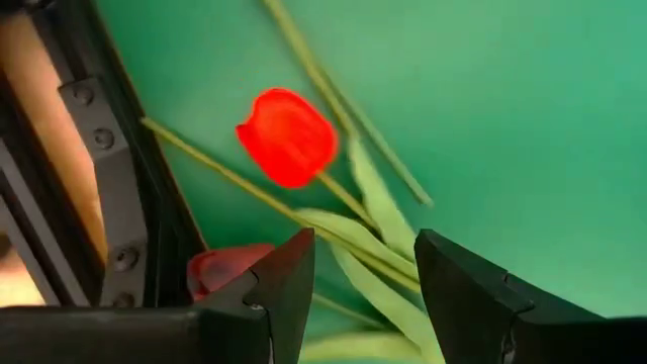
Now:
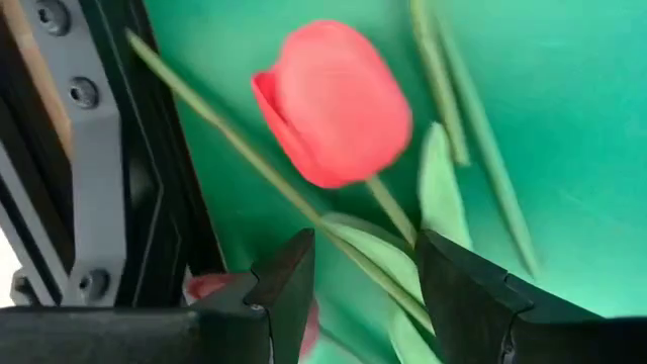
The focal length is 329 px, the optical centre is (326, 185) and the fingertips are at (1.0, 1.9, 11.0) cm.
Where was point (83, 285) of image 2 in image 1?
[120, 259]
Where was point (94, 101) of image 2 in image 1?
[111, 142]
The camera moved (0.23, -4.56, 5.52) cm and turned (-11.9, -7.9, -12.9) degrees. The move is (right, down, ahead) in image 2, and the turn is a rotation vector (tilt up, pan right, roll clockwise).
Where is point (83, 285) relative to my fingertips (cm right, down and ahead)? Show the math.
Match in image 1: (120, 259)
Lens distortion: small
Without the rotation = (120, 259) rotated by (11.9, 7.9, 12.9) degrees = (177, 148)
Disparity in y = 148 - 285 = -137 px
Pixels from centre = 148 - 185 = -37 px
Depth = (focal length * move down - pixels from centre * move ahead) / disparity = (329 * (-4.56) - (-37) * 5.52) / (-137) = (-1500.24 - (-204.24)) / (-137) = -1296 / (-137) = 9.5 cm
Right of the camera = (x - centre x) * depth / focal length = (83 - 326) * 9.5 / 329 = -7.0 cm
Down from the camera = (y - centre y) * depth / focal length = (285 - 185) * 9.5 / 329 = 2.9 cm
From the fingertips = (right, down, depth) - fingertips = (-7.0, 2.9, 9.5) - (1.0, 1.9, 11.0) = (-8.0, 1.0, -1.5) cm
If I closed now, would that point be between the fingertips? no
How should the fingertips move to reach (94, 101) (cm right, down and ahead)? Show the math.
Match in image 1: (111, 142)
Lens distortion: small
Without the rotation = (111, 142) rotated by (11.9, 7.9, 12.9) degrees = (181, 34)
Disparity in x = 181 - 94 = 87 px
Pixels from centre = 181 - 326 = -145 px
Depth = (focal length * move right - pixels from centre * move ahead) / disparity = (329 * 0.23 - (-145) * 5.52) / 87 = (75.67 - (-800.4)) / 87 = 876.07 / 87 = 10.1 cm
Right of the camera = (x - centre x) * depth / focal length = (94 - 326) * 10.1 / 329 = -7.1 cm
Down from the camera = (y - centre y) * depth / focal length = (101 - 185) * 10.1 / 329 = -2.6 cm
From the fingertips = (right, down, depth) - fingertips = (-7.1, -2.6, 10.1) - (1.0, 1.9, 11.0) = (-8.1, -4.5, -0.9) cm
If I closed now, would that point be between the fingertips? no
